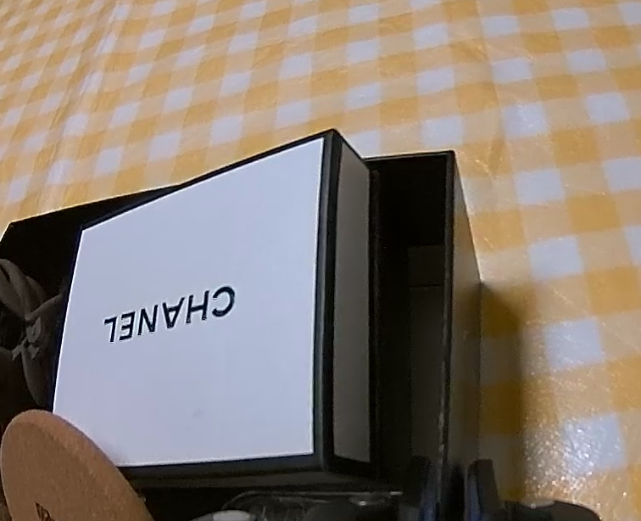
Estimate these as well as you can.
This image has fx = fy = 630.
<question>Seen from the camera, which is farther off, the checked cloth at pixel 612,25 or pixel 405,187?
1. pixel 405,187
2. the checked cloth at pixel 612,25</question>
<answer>2</answer>
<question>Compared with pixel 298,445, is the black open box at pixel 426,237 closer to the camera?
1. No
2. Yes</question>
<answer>1</answer>
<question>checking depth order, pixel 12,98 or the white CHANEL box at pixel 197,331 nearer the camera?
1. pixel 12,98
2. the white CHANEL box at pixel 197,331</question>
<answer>2</answer>
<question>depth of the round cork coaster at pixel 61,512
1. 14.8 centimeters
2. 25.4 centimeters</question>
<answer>1</answer>
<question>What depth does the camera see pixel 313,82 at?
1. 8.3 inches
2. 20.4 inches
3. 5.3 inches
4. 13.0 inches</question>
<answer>4</answer>
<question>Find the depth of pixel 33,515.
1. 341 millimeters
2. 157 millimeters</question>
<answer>2</answer>
